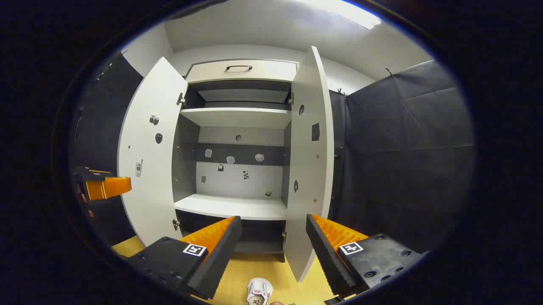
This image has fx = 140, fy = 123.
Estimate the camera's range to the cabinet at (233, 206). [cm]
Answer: 52.7 cm
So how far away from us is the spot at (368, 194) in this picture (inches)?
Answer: 29.2 in
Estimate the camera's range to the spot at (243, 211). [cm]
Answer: 47.8 cm
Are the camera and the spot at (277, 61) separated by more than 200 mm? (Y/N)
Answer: Y
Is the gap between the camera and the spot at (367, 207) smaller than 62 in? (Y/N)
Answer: Y
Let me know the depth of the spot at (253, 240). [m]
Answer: 0.514 m
